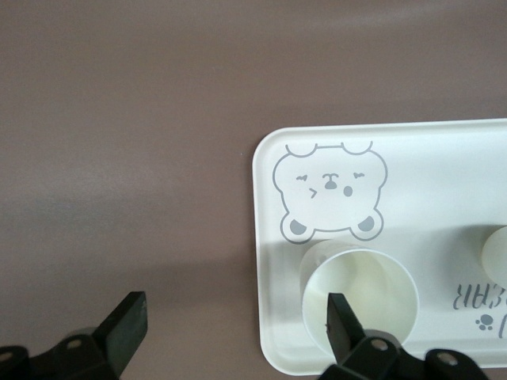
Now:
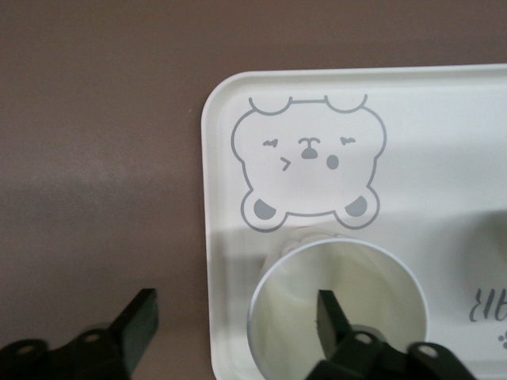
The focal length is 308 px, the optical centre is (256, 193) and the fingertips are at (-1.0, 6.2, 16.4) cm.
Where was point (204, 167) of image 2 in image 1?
[255, 197]
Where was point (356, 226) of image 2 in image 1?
[366, 238]
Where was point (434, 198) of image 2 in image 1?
[424, 216]
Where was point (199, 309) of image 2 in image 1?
[248, 304]
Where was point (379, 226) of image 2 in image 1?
[384, 238]
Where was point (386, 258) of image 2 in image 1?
[390, 261]
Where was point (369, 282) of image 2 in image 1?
[377, 279]
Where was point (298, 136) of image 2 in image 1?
[322, 172]
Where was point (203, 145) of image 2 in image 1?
[254, 180]
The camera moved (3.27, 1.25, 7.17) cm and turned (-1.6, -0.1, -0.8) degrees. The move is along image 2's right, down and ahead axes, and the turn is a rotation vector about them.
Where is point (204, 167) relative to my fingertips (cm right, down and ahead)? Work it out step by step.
Match in image 1: (255, 197)
Lens distortion: small
Corrected for the turn = (255, 197) rotated by (1.6, 0.1, 0.8) degrees = (256, 188)
Shift in x = 256 - 204 = 52 px
Pixels from centre = 256 - 256 = 0 px
Depth = (focal length · move right - pixels from centre · move ahead) / shift = (308 · 3.27 - 0 · 7.17) / 52 = (1007.16 - 0) / 52 = 1007.16 / 52 = 19.4 cm
Right of the camera = (x - centre x) · depth / focal length = (204 - 256) · 19.4 / 308 = -3.3 cm
Down from the camera = (y - centre y) · depth / focal length = (167 - 193) · 19.4 / 308 = -1.6 cm
From the fingertips = (right, down, depth) - fingertips = (-3.3, -1.6, 19.4) - (-1.0, 6.2, 16.4) = (-2.3, -7.8, 3.0) cm
Between the fingers? no
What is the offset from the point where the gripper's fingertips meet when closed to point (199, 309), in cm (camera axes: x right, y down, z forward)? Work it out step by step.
Match in image 1: (248, 304)
Lens distortion: small
Corrected for the turn = (248, 304) rotated by (1.6, 0.1, 0.8) degrees = (247, 294)
Shift in x = 247 - 199 = 48 px
Pixels from centre = 247 - 256 = -9 px
Depth = (focal length · move right - pixels from centre · move ahead) / shift = (308 · 3.27 - (-9) · 7.17) / 48 = (1007.16 - (-64.53)) / 48 = 1071.69 / 48 = 22.3 cm
Right of the camera = (x - centre x) · depth / focal length = (199 - 256) · 22.3 / 308 = -4.1 cm
Down from the camera = (y - centre y) · depth / focal length = (309 - 193) · 22.3 / 308 = 8.4 cm
From the fingertips = (right, down, depth) - fingertips = (-4.1, 8.4, 22.3) - (-1.0, 6.2, 16.4) = (-3.1, 2.2, 5.9) cm
Between the fingers? no
